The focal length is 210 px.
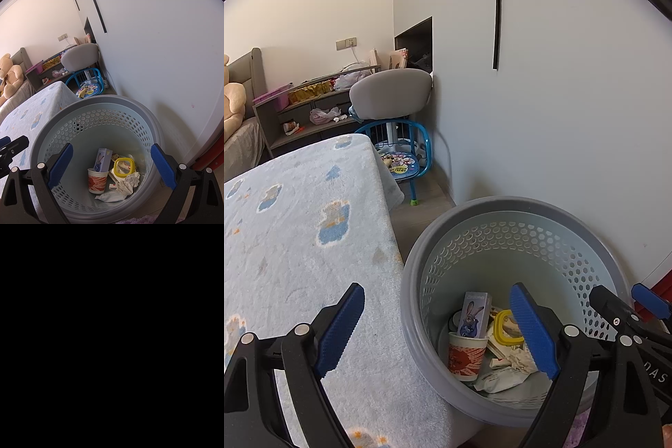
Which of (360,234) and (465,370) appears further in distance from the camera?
(465,370)

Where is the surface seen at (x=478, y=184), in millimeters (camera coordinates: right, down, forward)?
(104, -132, 691)

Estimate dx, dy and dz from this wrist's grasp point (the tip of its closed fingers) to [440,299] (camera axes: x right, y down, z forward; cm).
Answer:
(-0.3, 6.8, 16.8)

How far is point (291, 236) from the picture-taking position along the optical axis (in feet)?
0.801

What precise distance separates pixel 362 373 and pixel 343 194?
262 mm

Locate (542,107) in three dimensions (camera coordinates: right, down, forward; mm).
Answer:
(186, -228, 338)

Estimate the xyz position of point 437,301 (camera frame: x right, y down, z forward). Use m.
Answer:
(-0.014, 0.107, 0.281)

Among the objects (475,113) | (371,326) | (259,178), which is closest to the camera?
(371,326)

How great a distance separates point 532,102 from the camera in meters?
0.361

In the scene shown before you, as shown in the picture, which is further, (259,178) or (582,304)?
(259,178)

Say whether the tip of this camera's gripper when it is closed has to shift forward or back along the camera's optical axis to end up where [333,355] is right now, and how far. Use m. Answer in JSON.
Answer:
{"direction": "back", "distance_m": 0.066}

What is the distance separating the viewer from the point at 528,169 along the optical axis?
44.4cm

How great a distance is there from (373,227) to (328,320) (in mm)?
198

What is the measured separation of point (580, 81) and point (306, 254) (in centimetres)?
48.0

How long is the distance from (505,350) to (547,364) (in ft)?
1.080

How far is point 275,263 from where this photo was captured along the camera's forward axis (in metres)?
0.209

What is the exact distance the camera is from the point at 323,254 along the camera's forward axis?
22.6 centimetres

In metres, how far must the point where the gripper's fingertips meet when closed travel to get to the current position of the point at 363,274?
0.118

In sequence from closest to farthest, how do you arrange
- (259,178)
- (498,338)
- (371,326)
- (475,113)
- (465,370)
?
(371,326)
(465,370)
(498,338)
(259,178)
(475,113)

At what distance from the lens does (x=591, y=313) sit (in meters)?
0.224

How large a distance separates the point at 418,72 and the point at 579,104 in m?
0.703

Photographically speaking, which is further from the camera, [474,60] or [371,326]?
[474,60]

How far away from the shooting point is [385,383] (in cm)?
13.4

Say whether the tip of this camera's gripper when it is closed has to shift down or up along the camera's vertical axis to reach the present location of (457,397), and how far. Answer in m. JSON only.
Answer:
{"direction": "down", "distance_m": 0.076}

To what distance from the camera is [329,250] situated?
23.1 centimetres

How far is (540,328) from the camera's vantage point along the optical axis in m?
0.075

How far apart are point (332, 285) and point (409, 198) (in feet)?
2.769
